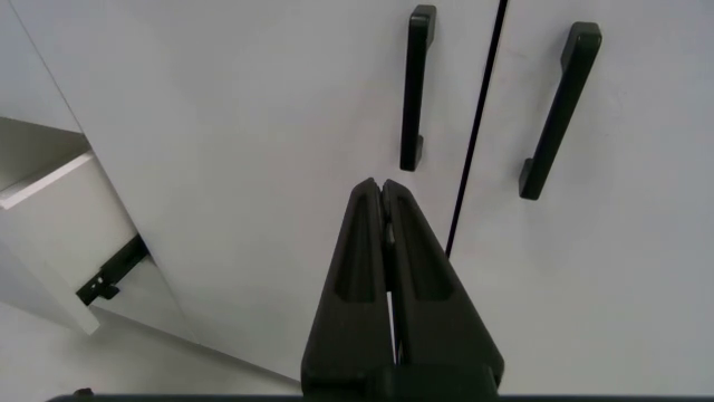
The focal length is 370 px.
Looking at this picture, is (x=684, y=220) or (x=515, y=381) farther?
(x=515, y=381)

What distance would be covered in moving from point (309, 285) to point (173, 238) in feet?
0.60

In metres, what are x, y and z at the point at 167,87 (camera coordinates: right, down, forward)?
(-0.154, -0.096, 0.299)

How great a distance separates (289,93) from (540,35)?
16.6cm

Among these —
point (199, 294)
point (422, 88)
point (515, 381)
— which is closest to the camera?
point (422, 88)

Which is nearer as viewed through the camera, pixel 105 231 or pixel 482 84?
pixel 482 84

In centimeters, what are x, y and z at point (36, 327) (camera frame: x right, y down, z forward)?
(-65.2, 25.5, 74.5)

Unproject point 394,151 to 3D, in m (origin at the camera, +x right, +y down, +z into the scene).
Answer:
(0.030, -0.039, 0.272)

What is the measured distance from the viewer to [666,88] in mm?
195

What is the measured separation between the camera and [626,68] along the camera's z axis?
195 millimetres

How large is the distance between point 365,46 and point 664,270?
0.27 m

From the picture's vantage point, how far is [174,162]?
0.36m

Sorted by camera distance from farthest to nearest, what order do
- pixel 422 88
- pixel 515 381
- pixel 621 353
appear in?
pixel 515 381 > pixel 621 353 > pixel 422 88

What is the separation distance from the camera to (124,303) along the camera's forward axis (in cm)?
65.6

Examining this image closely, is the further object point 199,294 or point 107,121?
point 199,294

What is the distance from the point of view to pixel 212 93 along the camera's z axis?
0.29m

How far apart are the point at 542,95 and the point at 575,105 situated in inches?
1.11

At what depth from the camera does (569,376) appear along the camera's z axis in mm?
384

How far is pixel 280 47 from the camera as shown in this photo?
0.25 meters

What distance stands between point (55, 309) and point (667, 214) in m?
0.62

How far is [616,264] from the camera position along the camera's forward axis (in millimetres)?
278

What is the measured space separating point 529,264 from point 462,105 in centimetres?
15.5

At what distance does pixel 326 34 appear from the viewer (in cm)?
23.1
